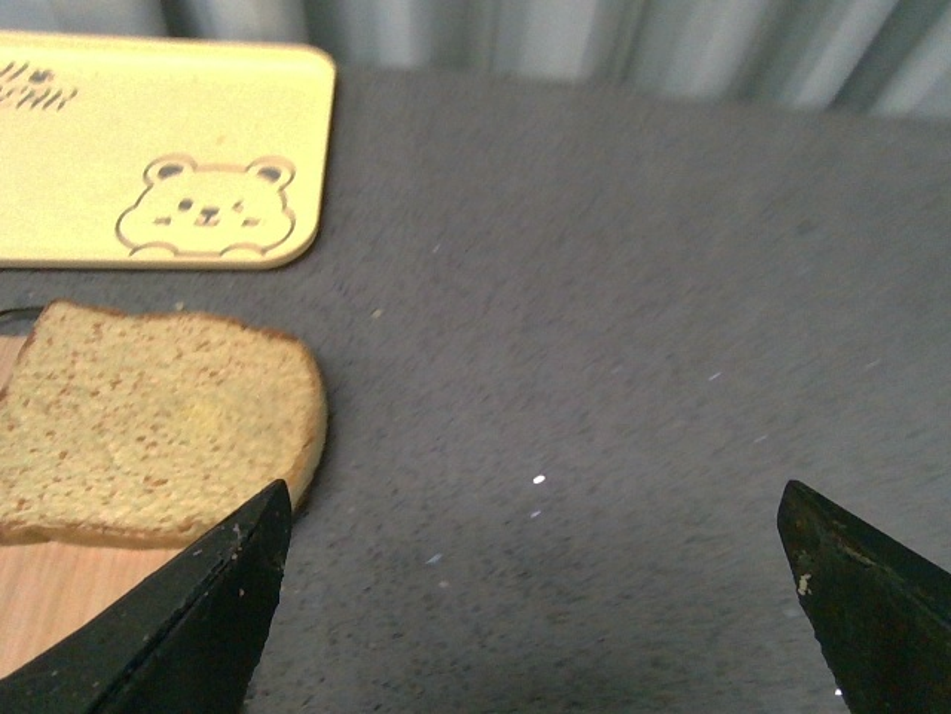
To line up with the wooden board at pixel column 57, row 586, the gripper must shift left.
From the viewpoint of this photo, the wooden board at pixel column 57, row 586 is 23.7 centimeters away.
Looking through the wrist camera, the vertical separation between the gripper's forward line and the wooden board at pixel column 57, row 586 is 12.6 centimeters down.
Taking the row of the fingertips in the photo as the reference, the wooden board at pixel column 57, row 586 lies below it.
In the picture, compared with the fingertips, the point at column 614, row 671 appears lower.
